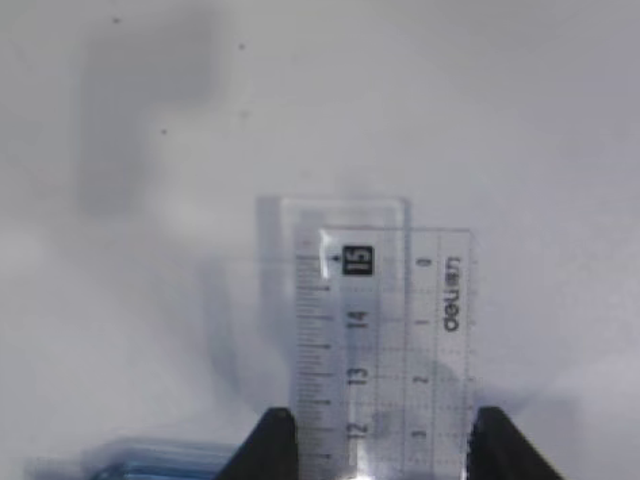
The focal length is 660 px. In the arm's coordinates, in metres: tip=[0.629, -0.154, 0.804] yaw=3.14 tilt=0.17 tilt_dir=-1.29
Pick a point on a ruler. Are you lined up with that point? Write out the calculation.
Ruler: at (383, 395)
Spot straight below the gripper: (380, 414)
Offset right in the picture ≈ 0.000 m
Offset up in the picture ≈ 0.003 m
Picture right, in the arm's axes = (cos(yaw), sin(yaw)) = (cos(3.14), sin(3.14)) = (-1.000, 0.002)
Picture up, in the arm's axes = (-sin(yaw), cos(yaw)) = (-0.002, -1.000)
Move = offset right * picture right + offset up * picture up = 0.000 * (-1.000, 0.002) + 0.003 * (-0.002, -1.000) = (0.000, -0.003) m
Target = tip + move = (0.629, -0.154) + (0.000, -0.003) = (0.629, -0.157) m
Length of the move = sqrt(0.000^2 + (-0.003)^2) = 0.003 m
Lined up (within 0.02 m)? 0.003 < 0.02, so yes
